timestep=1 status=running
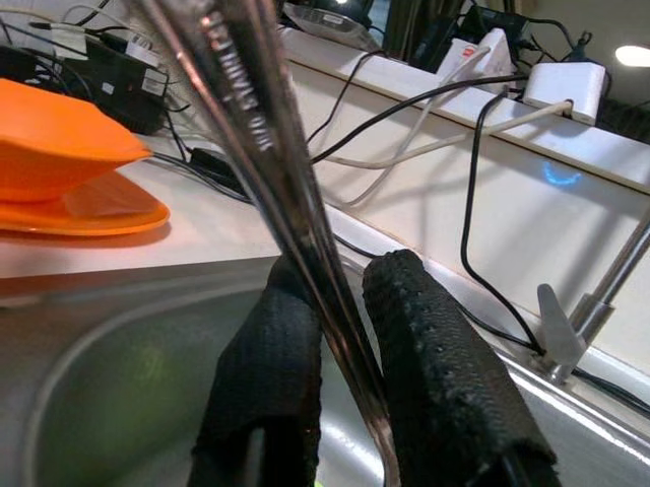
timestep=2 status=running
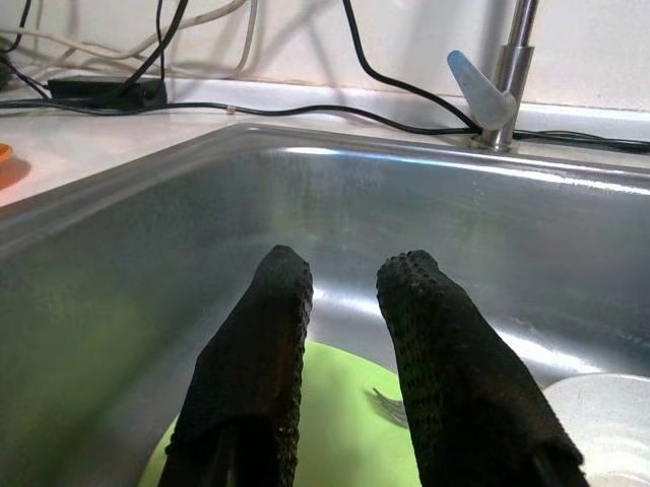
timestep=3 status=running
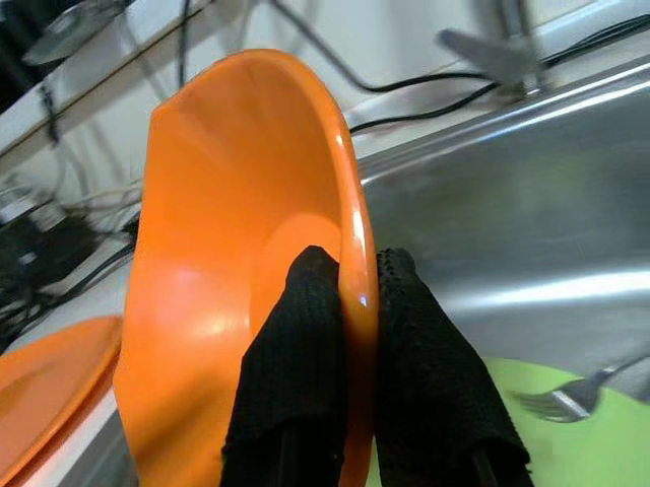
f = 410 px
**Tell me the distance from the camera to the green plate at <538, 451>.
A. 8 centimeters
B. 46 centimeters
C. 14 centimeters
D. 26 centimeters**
D

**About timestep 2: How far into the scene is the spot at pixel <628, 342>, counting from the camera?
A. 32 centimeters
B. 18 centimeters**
A

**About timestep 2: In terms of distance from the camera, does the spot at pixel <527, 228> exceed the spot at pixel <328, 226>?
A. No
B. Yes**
A

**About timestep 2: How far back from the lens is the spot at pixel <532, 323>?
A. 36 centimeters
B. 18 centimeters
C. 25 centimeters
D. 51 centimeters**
A

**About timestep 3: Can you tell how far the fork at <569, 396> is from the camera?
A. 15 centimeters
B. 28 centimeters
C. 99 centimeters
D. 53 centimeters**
B

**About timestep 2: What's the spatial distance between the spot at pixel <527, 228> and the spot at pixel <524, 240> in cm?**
1 centimeter

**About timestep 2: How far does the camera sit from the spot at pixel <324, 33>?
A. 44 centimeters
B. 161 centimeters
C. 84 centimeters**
A

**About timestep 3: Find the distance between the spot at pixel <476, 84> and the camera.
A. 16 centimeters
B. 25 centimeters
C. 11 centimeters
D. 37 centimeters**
D

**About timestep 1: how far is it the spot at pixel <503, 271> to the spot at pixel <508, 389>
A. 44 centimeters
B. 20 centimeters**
A

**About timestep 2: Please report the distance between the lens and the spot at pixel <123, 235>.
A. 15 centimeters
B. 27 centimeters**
B

